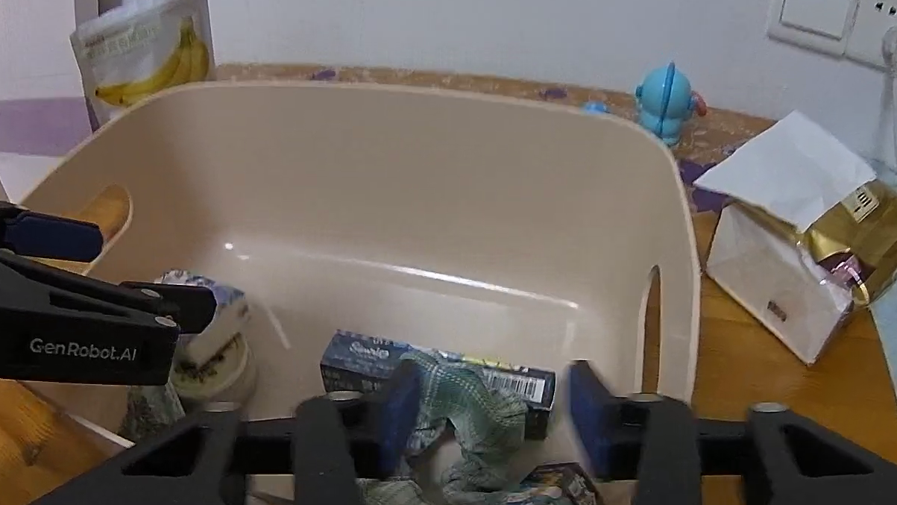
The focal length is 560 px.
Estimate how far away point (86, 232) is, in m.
0.21
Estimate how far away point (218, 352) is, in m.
0.24
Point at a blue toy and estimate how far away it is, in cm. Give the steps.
Pixel: (666, 98)
Endpoints: (643, 80), (684, 121)
Apparent span = √((684 − 643)² + (121 − 80)²) = 58 px
Real span ≈ 4.8 cm
Distance from the camera = focal length × real span ÷ apparent span = 560 × 4.8 ÷ 58 = 46.3 cm
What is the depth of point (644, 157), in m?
0.24
